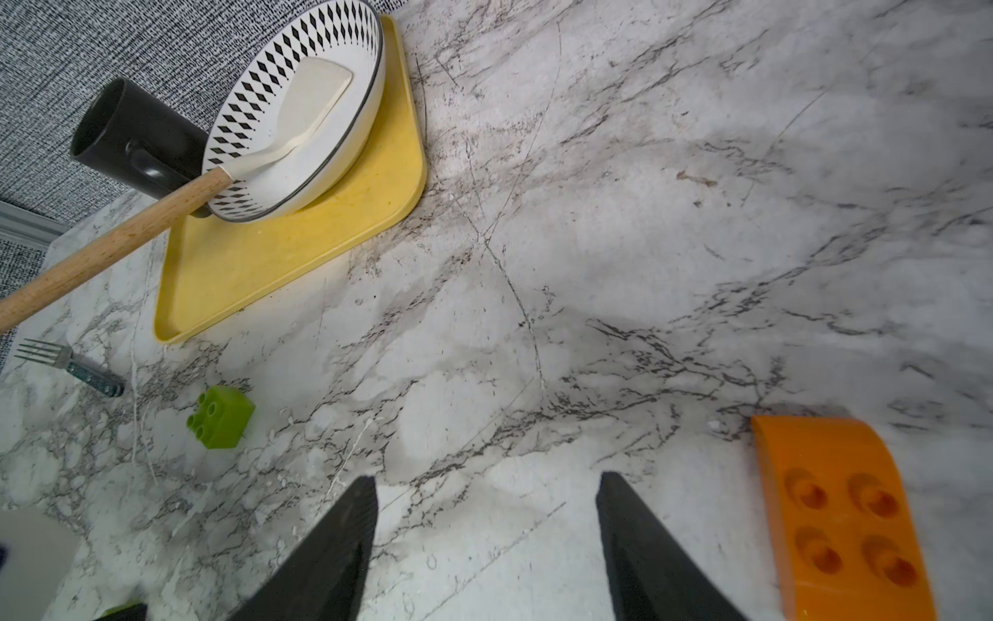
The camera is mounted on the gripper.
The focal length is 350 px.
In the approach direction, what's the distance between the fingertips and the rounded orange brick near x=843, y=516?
0.3 in
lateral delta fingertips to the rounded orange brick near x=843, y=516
right: 4.4 in
